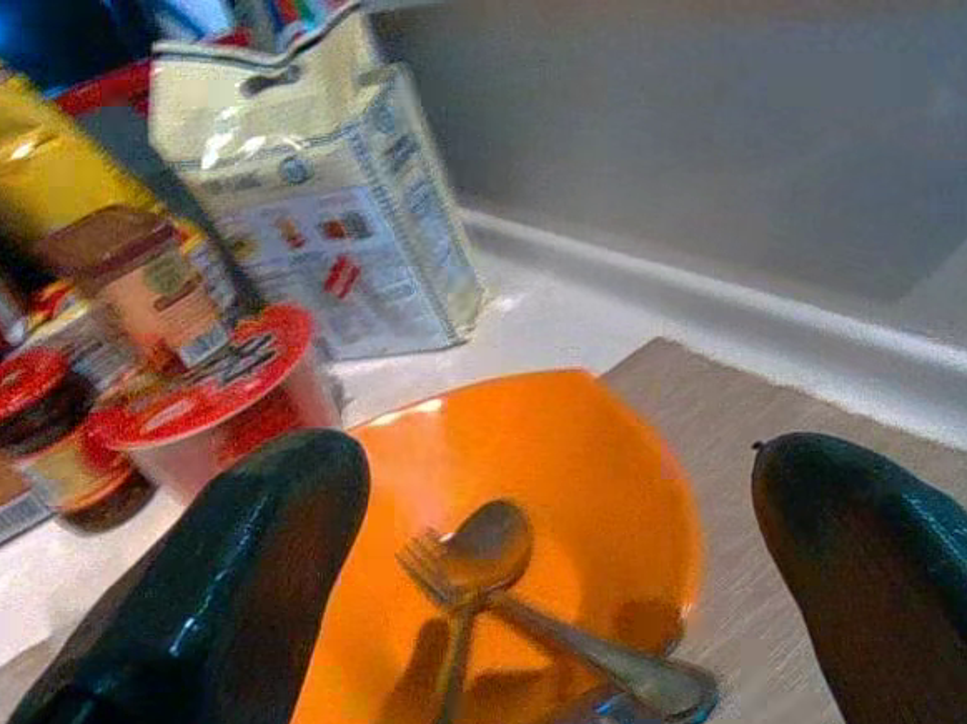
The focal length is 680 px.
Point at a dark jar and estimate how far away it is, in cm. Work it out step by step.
Pixel: (29, 406)
Opposite edges: (0, 366), (120, 522)
Size in pixels = sqrt((120 - 0)^2 + (522 - 366)^2) = 197 px
Physical size ≈ 11.8 cm
Depth = focal length * physical size / size in pixels = 680 * 11.8 / 197 = 40.7 cm
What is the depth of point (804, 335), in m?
0.369
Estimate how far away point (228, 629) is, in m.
0.062
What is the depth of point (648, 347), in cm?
43.2
